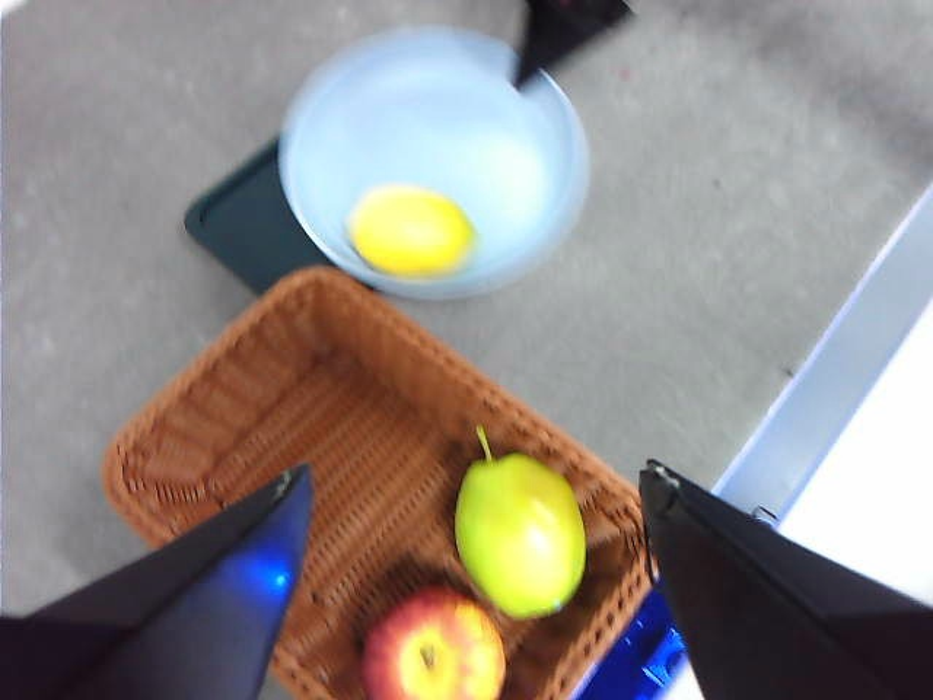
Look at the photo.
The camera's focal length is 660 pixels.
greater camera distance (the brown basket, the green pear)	the brown basket
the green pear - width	78 millimetres
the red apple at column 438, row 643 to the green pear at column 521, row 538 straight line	69 millimetres
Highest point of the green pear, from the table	78 millimetres
